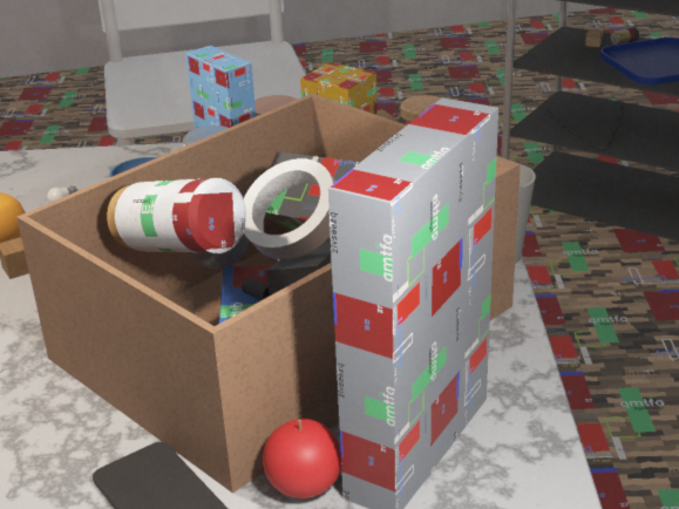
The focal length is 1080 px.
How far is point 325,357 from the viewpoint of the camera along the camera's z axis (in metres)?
0.969

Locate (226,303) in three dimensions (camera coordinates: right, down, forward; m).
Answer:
(-0.110, 0.048, 1.055)

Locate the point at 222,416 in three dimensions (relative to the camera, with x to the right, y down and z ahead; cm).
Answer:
(-9.8, 13.6, 89.7)

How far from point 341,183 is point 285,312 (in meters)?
0.169

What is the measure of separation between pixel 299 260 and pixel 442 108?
0.231 meters

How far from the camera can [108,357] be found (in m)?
1.014

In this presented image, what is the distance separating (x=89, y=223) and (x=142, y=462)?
0.877 ft

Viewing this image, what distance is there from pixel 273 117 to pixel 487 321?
1.283 ft

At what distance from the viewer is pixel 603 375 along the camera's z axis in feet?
7.077

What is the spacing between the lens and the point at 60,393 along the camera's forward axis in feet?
3.519

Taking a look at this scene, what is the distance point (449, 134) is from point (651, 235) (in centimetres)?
190.3

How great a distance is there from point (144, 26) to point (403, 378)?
71.51 inches

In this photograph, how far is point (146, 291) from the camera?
2.991 feet

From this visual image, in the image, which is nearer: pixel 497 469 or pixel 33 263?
pixel 497 469

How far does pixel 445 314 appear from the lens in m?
0.892

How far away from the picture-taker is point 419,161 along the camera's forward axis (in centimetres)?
80.7

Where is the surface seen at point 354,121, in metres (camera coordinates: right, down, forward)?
(0.017, -0.151, 1.234)

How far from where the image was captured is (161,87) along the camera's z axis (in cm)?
234.8

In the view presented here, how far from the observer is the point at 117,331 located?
0.977 m
